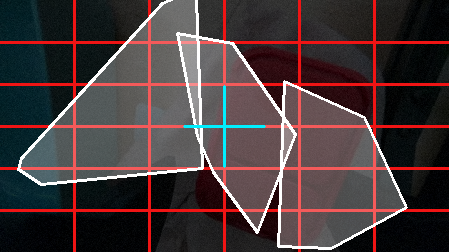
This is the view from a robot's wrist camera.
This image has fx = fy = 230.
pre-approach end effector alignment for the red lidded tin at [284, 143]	Right by 1.0cm and up by 2.3cm
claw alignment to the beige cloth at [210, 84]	Left by 2.0cm and up by 2.9cm
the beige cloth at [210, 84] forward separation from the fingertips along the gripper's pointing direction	5.7cm
